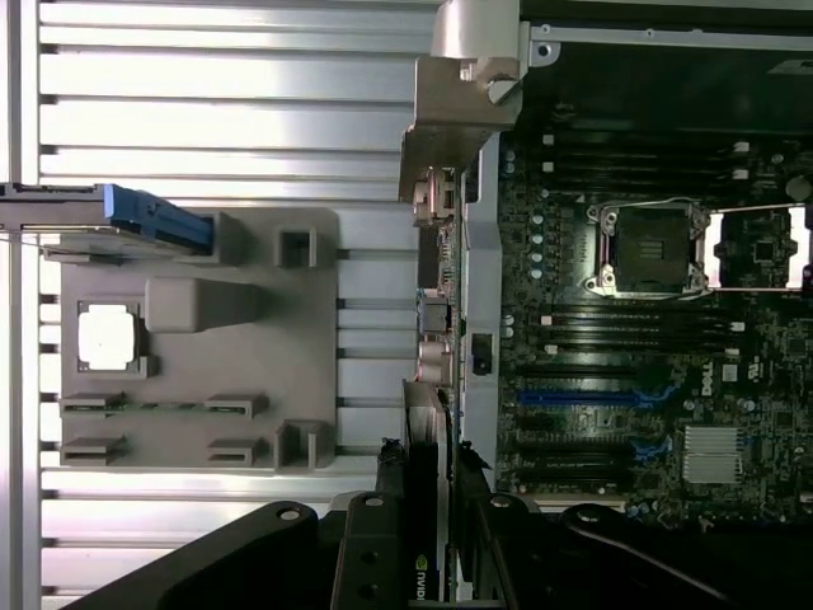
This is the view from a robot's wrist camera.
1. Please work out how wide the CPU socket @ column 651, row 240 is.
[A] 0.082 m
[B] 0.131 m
[A] 0.082 m
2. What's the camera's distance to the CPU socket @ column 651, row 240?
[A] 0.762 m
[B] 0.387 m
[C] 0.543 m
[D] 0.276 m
[B] 0.387 m
